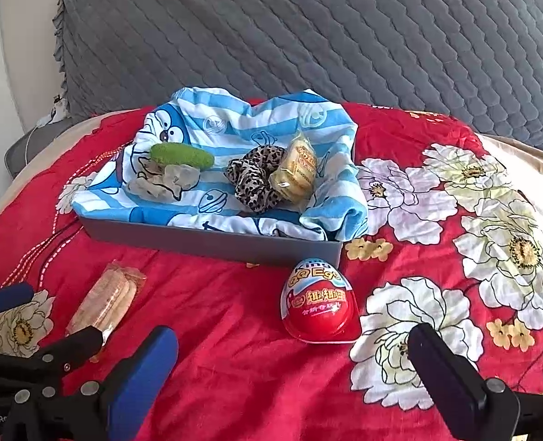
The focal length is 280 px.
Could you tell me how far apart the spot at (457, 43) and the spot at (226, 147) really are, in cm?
The distance is about 55.9 centimetres.
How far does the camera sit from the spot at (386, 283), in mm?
Maybe 204 millimetres.
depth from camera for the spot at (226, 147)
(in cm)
The depth is 40.8 centimetres.
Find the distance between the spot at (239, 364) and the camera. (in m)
I'd estimate 0.178 metres.
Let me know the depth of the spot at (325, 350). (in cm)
17.6 centimetres.
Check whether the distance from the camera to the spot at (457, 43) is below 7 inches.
no
